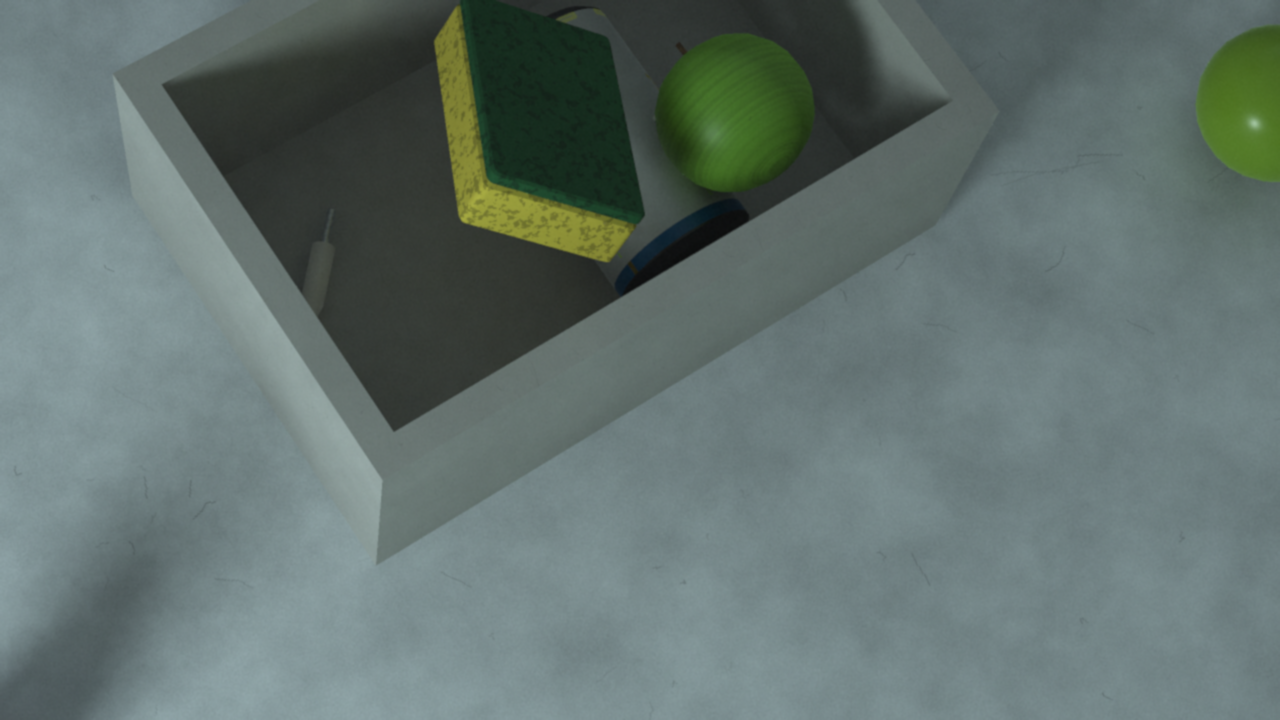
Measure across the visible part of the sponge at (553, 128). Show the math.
True size ~ 7.6 cm
Edge pixels: (449, 143), (625, 118)
Size in the image = sqrt((625 - 449)**2 + (143 - 118)**2) = 178 px
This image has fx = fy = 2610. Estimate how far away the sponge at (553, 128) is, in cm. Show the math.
Distance from the camera = focal length * true size / size in the image = 2610 * 7.6 / 178 = 111.4 cm
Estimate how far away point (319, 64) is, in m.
1.113
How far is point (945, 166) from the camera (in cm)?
110.4
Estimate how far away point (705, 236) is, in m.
1.103
